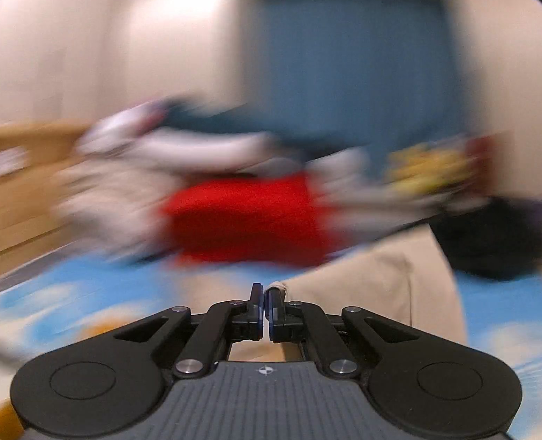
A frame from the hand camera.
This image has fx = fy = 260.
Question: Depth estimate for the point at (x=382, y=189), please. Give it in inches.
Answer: 50.8

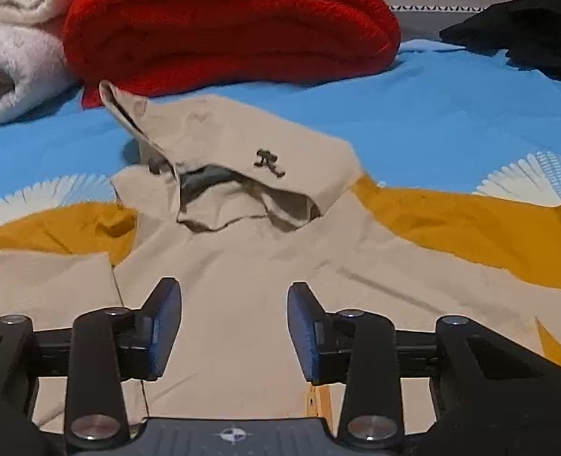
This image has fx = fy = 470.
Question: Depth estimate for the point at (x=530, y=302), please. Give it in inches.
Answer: 14.3

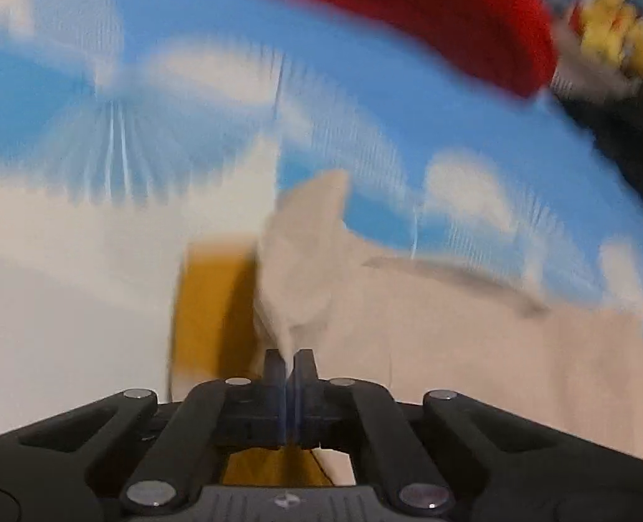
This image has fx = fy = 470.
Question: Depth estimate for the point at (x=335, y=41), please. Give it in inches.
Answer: 25.1

